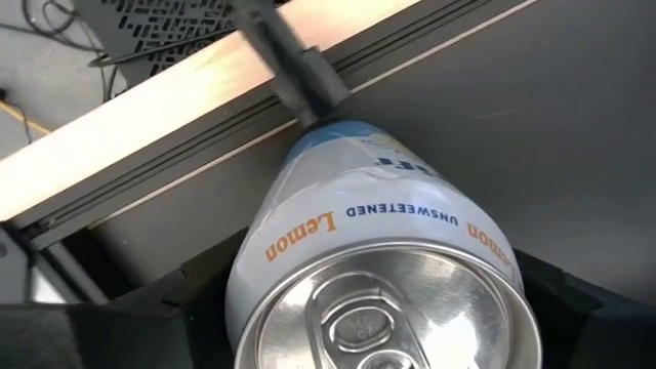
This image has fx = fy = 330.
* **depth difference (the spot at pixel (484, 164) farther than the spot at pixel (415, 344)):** 10 cm
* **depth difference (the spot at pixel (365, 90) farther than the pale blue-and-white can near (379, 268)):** 9 cm
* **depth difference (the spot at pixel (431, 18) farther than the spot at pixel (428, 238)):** 7 cm
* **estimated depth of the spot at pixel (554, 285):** 7 cm
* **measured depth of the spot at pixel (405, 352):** 7 cm
